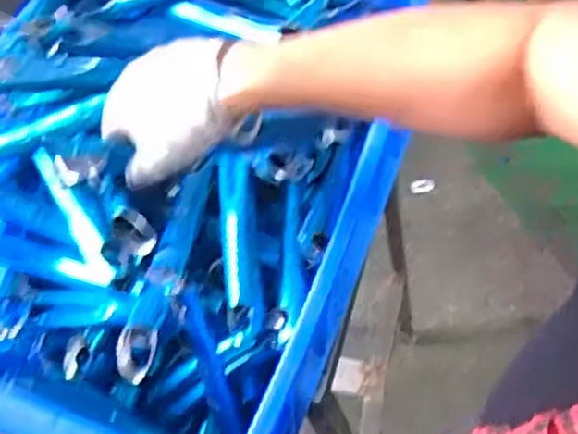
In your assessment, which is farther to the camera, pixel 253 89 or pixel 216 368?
pixel 216 368

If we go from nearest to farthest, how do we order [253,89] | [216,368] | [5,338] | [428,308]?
1. [253,89]
2. [216,368]
3. [5,338]
4. [428,308]

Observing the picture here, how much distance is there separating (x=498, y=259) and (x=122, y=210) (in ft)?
3.558

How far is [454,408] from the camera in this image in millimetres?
1337

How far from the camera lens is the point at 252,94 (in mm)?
424

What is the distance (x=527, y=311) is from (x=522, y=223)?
0.193 metres

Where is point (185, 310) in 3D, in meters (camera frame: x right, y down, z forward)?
(-0.077, 0.070, 0.566)

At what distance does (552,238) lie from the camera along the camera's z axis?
1.484m

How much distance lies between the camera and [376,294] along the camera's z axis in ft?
4.776

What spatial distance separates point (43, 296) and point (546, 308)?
1.087 metres

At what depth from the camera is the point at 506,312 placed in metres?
1.395

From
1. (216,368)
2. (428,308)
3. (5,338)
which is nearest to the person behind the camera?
(216,368)

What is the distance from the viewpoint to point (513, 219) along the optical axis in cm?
148.6

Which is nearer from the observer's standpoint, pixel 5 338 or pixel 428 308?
pixel 5 338

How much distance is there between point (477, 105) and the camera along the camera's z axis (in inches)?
16.19

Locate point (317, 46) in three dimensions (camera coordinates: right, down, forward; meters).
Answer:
(0.017, -0.096, 0.412)

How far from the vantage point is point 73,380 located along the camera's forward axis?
633 millimetres

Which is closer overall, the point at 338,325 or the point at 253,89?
the point at 253,89

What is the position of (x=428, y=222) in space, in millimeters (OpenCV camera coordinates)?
(292, 11, 1514)

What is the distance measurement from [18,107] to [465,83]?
1.260 feet

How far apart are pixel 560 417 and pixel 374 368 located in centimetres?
84.3

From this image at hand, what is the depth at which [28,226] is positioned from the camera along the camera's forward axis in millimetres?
662

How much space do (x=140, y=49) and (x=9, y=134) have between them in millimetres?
127
